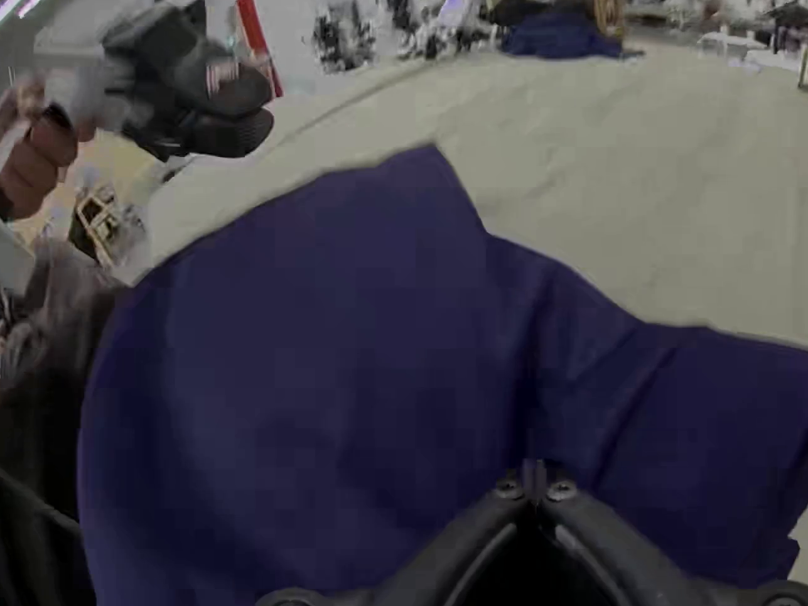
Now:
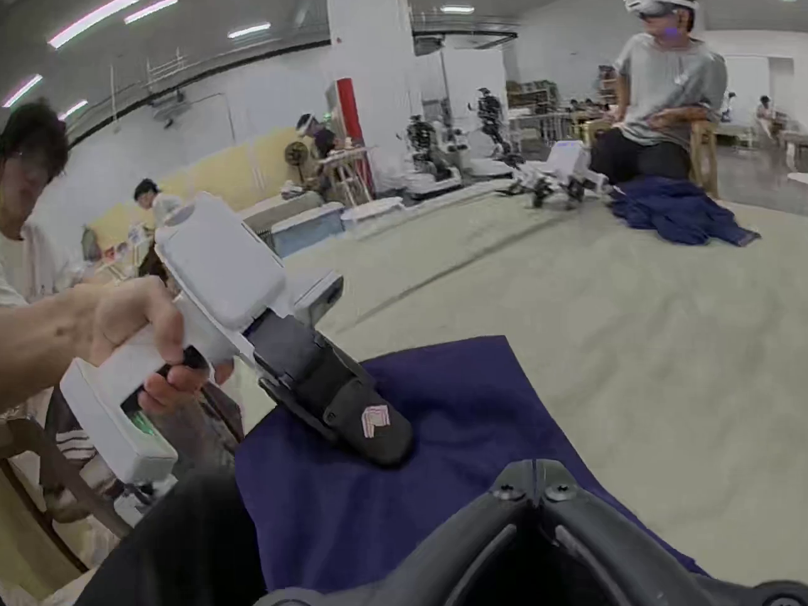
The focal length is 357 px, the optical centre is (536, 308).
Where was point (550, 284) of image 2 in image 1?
[423, 94]
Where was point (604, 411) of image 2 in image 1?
[444, 146]
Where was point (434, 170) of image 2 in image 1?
[342, 67]
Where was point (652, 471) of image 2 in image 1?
[480, 171]
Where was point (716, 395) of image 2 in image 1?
[559, 125]
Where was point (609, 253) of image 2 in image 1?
[487, 70]
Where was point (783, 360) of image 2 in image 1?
[641, 107]
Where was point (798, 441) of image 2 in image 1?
[646, 147]
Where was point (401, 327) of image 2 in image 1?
[285, 153]
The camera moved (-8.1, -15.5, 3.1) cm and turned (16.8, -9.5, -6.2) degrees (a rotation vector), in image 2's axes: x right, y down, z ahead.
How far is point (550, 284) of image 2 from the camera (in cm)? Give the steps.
In image 1: (423, 94)
Lens distortion: too large to triangulate
Depth by eye ~ 54.7 cm
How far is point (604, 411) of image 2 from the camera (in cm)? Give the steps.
In image 1: (444, 146)
Lens distortion: too large to triangulate
Depth by eye ~ 31.6 cm
